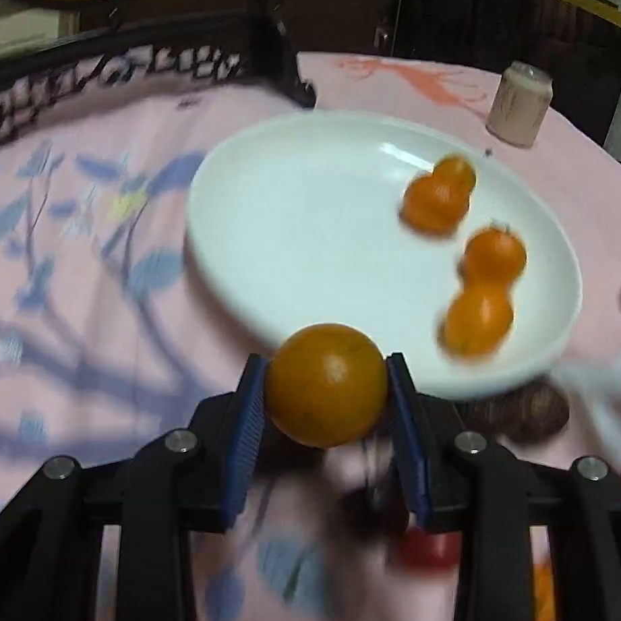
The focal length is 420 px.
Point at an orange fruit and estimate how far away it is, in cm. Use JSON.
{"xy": [325, 385], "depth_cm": 10.2}
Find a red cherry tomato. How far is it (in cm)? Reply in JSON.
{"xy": [433, 553], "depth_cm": 12.1}
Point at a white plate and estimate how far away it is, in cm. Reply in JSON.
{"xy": [299, 236], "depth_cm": 26.3}
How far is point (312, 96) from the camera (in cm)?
42.1
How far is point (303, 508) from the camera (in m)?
0.150
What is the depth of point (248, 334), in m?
0.208
